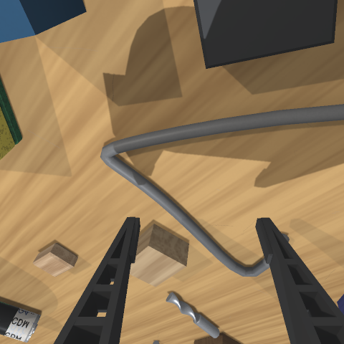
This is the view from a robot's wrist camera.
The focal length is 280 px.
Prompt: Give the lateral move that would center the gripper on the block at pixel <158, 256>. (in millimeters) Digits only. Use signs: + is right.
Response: -23

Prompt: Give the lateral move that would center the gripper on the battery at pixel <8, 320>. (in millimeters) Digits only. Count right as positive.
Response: -176

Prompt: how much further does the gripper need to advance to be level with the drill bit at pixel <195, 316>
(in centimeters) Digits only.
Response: 3.0

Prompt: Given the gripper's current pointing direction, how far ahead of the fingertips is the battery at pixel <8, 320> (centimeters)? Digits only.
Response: 4.2

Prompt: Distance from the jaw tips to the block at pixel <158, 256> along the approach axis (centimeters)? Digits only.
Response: 1.5

